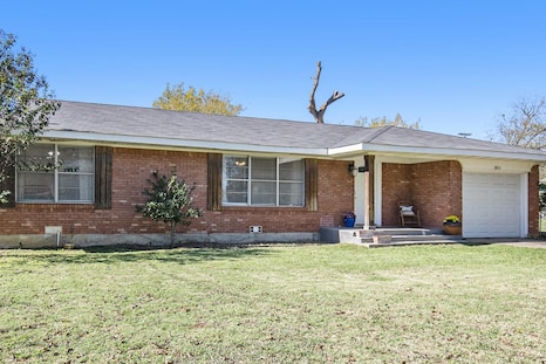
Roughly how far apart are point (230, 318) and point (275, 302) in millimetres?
967

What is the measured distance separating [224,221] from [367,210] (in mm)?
3995

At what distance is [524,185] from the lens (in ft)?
52.9

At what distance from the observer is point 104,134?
469 inches

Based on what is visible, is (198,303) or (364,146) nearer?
(198,303)

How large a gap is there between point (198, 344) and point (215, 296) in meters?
1.99

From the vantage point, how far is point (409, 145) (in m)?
13.8

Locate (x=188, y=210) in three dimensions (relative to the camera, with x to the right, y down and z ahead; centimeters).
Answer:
(-223, 74, 1274)

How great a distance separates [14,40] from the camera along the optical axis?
9.82 meters

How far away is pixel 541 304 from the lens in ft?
19.6

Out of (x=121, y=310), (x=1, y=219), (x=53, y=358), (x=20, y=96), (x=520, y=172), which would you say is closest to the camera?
(x=53, y=358)

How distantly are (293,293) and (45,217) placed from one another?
8.00 meters

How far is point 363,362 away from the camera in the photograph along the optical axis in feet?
12.5

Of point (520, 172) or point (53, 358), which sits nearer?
point (53, 358)

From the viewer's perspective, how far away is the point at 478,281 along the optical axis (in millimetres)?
7669

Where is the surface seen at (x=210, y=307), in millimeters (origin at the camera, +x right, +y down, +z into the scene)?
(-722, 1445, 5552)

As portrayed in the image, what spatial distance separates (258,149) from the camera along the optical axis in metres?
13.6

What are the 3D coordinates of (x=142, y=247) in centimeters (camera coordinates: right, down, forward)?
(-329, 166, 1217)

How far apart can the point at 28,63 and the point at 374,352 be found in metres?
9.26

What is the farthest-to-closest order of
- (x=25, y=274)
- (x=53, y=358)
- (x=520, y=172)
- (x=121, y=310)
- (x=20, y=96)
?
(x=520, y=172), (x=20, y=96), (x=25, y=274), (x=121, y=310), (x=53, y=358)

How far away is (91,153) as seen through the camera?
12.5 meters

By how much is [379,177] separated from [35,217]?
400 inches

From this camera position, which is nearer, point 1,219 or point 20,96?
point 20,96
